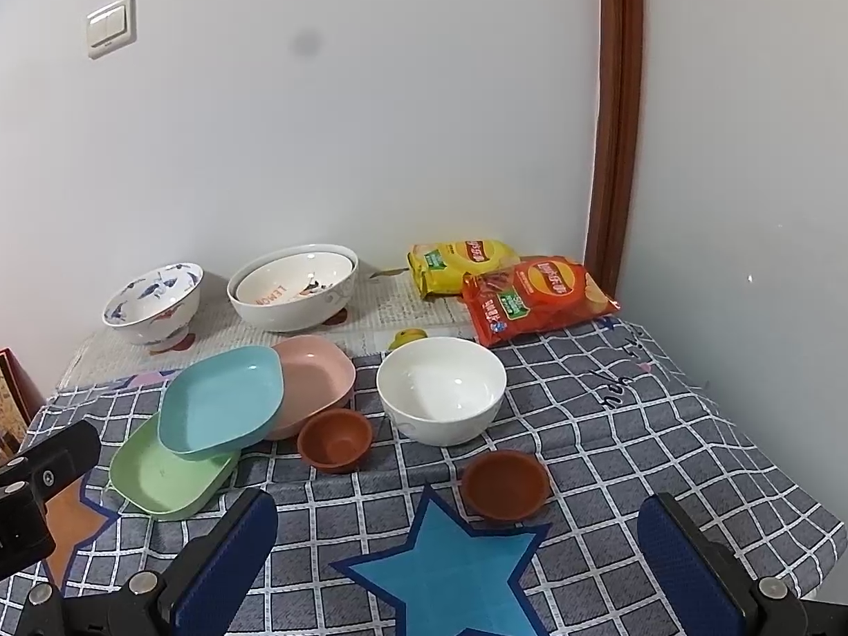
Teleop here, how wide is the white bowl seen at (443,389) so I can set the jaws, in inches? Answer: Looks like 4.7 inches.
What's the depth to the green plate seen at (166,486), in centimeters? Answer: 35.0 centimeters from the camera.
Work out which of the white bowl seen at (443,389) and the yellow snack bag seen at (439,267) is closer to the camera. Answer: The white bowl, by the look of it.
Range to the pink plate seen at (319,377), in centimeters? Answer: That's 47.9 centimeters.
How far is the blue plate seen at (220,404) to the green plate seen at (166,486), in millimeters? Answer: 107 millimeters or so.
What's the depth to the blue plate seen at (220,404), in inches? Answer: Its depth is about 15.8 inches.
